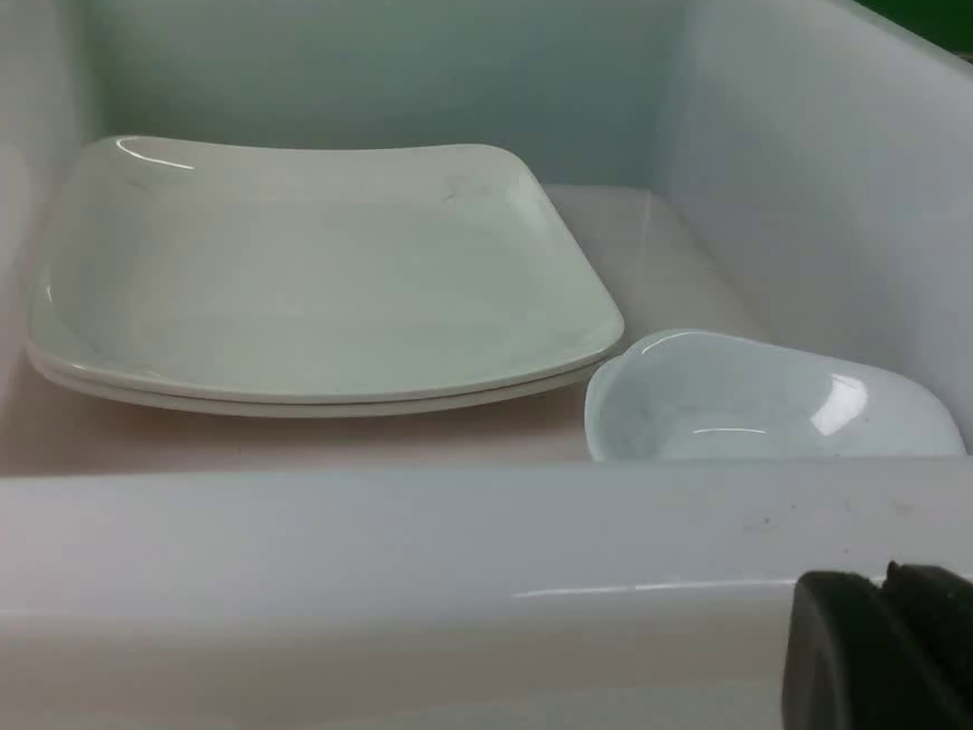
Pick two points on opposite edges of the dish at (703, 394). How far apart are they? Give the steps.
Actual size ≈ 12.5 cm
Edges: (586, 396), (928, 391)
Size in the image = sqrt((928 - 586)^2 + (396 - 391)^2) = 342 px
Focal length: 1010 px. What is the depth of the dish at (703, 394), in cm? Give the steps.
Distance = focal length * actual size / size in the image = 1010 * 12.5 / 342 = 36.9 cm
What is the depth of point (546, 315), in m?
0.462
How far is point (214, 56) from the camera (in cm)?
56.7
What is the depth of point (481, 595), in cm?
13.7
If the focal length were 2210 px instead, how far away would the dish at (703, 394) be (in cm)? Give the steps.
Distance = focal length * actual size / size in the image = 2210 * 12.5 / 342 = 80.8 cm
